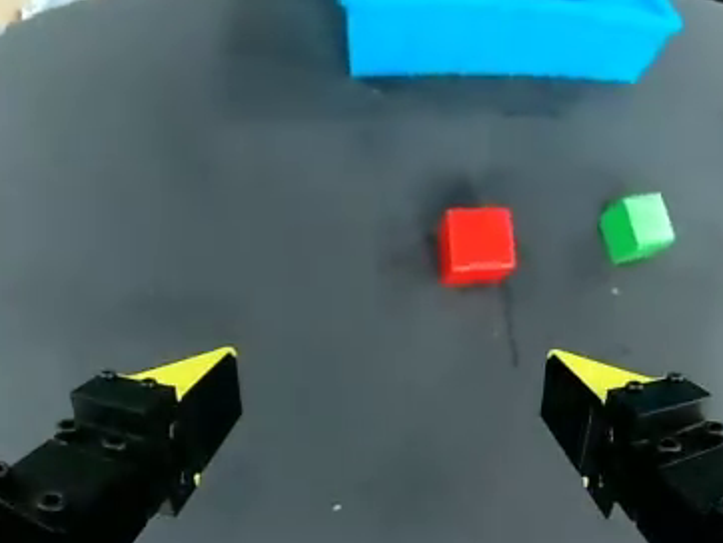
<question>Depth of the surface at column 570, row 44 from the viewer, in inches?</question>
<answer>around 8.4 in</answer>
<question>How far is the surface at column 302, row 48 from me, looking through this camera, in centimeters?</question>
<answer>around 25.7 cm</answer>
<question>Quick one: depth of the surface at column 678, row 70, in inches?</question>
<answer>around 10.1 in</answer>
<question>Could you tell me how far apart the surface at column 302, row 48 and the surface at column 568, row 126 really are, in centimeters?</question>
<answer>around 18.8 cm</answer>
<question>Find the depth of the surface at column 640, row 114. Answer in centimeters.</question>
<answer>around 24.3 cm</answer>
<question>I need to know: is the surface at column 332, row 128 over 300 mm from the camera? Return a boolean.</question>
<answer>false</answer>
